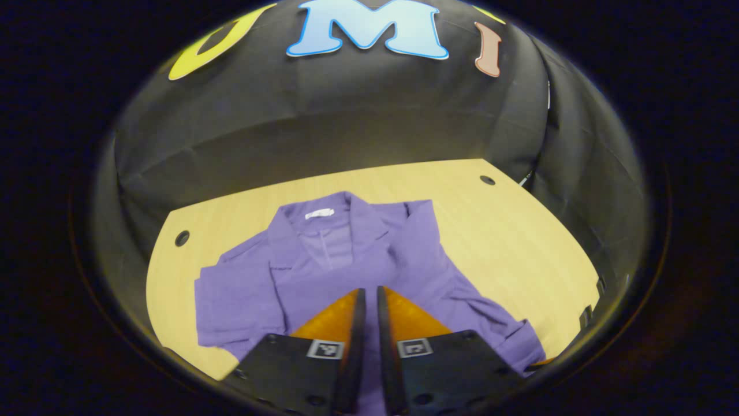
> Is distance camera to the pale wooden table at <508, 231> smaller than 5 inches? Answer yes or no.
No.
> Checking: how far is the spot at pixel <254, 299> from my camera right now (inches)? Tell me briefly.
Roughly 8.0 inches.
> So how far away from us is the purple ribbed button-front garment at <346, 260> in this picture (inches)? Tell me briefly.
10.5 inches or so.
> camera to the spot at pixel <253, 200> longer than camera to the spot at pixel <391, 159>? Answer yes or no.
No.
